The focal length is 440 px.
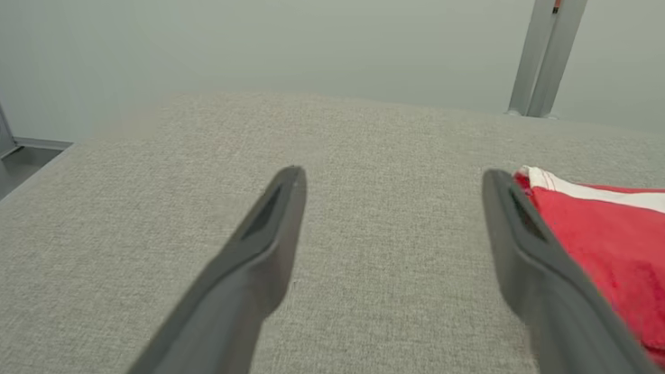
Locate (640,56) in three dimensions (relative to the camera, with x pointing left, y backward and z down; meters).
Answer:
(-0.497, -0.644, -0.211)

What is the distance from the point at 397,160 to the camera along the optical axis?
1.142ft

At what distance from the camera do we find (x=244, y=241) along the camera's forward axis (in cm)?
8.4

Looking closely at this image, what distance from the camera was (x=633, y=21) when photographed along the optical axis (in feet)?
2.023

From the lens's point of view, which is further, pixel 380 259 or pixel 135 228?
pixel 135 228

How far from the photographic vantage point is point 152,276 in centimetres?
25.9

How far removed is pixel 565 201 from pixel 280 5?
22.88 inches

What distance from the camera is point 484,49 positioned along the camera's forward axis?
2.243 ft

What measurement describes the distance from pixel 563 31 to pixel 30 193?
2.323 feet

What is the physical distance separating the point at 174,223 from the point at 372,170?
142 mm

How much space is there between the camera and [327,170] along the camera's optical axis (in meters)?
0.337

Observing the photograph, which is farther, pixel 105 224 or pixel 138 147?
pixel 138 147

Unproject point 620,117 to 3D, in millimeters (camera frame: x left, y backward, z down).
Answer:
(-502, -707, -120)

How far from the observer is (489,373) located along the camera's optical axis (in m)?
0.206

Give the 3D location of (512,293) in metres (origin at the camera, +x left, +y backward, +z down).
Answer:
(-0.035, -0.084, 0.021)

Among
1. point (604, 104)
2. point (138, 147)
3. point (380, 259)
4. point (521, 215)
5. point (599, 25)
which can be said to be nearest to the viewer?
point (521, 215)

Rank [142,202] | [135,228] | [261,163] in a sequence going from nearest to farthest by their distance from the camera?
1. [135,228]
2. [142,202]
3. [261,163]

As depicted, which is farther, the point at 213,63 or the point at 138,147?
the point at 213,63

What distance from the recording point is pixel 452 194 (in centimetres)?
31.1

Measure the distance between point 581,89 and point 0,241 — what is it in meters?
0.772

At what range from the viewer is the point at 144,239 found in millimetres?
285

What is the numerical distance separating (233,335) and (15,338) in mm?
217

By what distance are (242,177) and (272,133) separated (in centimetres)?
7.1
